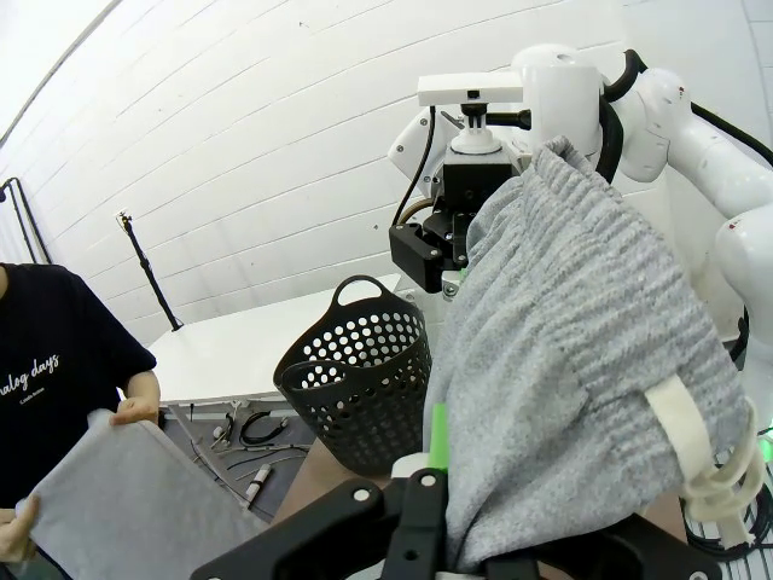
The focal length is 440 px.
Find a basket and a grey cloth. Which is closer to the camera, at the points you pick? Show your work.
Basket: pixel (353, 375), depth ~ 53.3 cm
Grey cloth: pixel (612, 326), depth ~ 8.2 cm
Comparison: 8.2 < 53.3
Closer to the camera: grey cloth
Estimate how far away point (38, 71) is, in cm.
167.0
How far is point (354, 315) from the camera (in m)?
0.751
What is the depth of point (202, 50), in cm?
150.4
